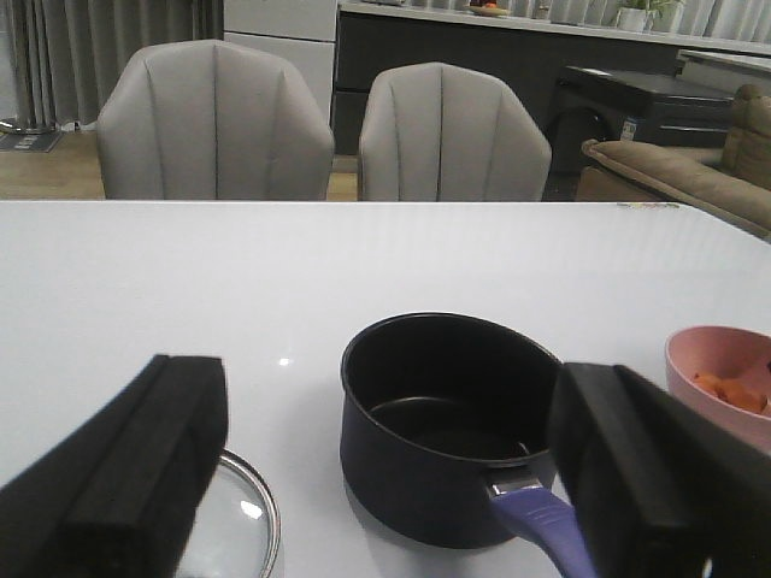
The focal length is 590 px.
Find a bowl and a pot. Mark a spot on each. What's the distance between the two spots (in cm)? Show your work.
Bowl: at (724, 352), depth: about 54.3 cm
Pot: at (446, 458), depth: about 34.7 cm
Gap across the image: about 27.5 cm
Depth gap = 54.3 - 34.7 = 19.6 cm
Total distance = sqrt(gap across the image^2 + depth gap^2) = sqrt(27.5^2 + 19.6^2) = 33.8 cm
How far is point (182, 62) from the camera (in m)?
1.281
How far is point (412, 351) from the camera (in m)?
0.497
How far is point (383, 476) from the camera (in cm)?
38.3
